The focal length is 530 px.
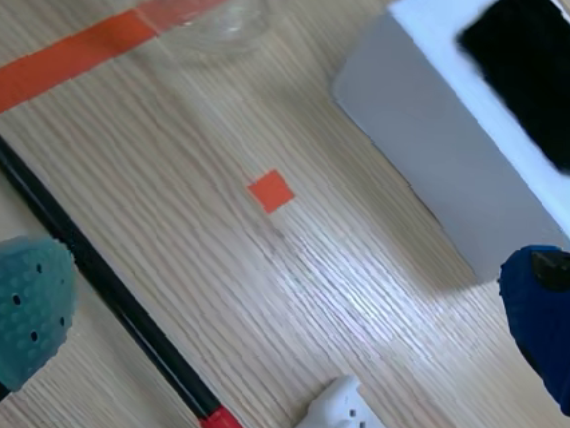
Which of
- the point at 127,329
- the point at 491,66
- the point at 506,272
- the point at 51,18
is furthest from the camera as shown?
the point at 51,18

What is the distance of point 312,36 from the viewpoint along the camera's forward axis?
0.330 metres

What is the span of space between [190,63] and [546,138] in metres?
0.193

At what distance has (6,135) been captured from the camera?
25.9 centimetres

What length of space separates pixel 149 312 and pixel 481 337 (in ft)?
0.625

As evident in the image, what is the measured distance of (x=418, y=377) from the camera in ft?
0.926

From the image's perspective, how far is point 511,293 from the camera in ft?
0.324

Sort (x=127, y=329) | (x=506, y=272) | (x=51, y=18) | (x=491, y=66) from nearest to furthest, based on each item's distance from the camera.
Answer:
(x=506, y=272), (x=127, y=329), (x=491, y=66), (x=51, y=18)

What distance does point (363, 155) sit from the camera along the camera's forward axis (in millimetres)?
315

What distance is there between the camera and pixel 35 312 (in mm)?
105

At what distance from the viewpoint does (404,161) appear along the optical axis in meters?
0.307

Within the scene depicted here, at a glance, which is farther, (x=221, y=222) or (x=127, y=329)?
(x=221, y=222)

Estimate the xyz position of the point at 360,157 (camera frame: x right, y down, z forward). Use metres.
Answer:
(0.046, -0.034, 0.314)

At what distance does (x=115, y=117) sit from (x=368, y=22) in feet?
0.575

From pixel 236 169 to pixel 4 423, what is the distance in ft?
0.517

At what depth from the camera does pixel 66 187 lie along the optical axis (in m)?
0.259

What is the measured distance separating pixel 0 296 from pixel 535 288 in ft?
0.317

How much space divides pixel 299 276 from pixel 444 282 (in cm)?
9.2

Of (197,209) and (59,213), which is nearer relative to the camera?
(59,213)

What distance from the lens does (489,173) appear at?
0.859ft

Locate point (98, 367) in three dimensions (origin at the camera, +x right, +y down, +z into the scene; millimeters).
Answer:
(-83, 69, 239)

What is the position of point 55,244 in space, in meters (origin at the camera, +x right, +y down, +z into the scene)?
(-0.047, 0.006, 0.111)

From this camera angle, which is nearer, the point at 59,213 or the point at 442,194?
the point at 59,213
